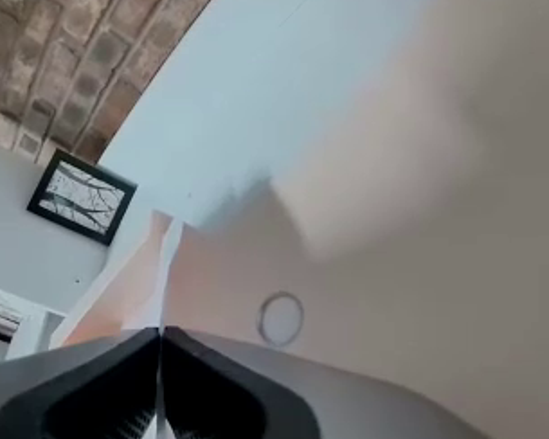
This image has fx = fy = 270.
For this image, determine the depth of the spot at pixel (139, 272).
18.0 cm.
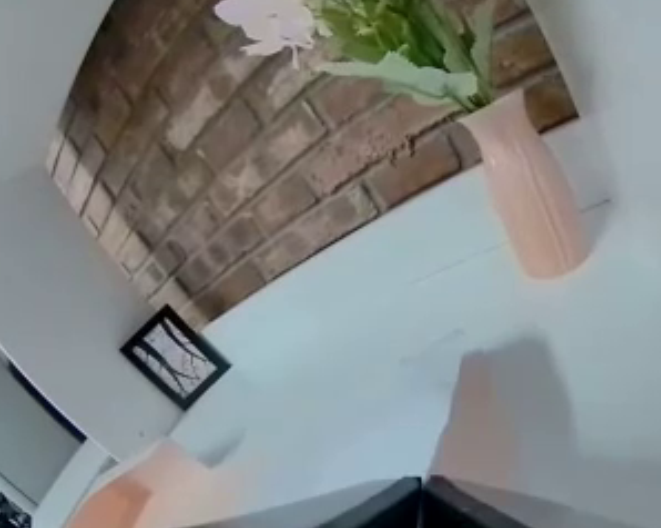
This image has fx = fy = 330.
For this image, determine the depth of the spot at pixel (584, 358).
13.5 cm.
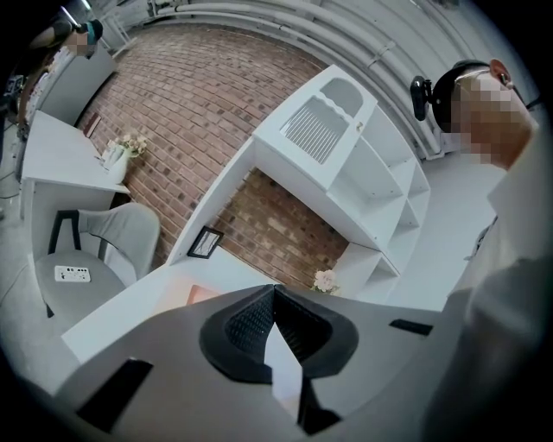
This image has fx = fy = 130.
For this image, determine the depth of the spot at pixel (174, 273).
34.4 cm.
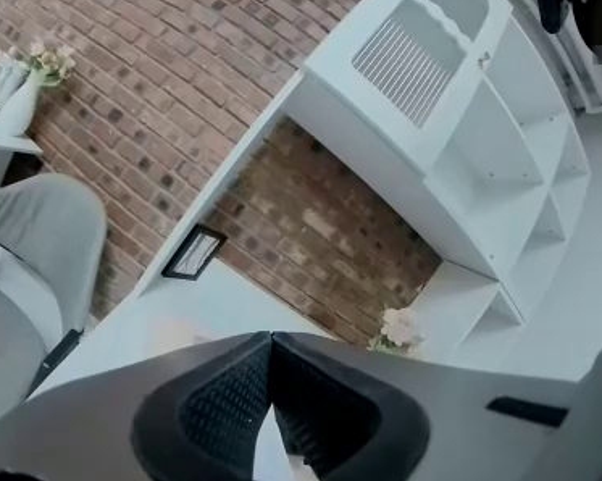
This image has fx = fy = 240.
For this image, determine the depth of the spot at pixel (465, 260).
63.9 cm.
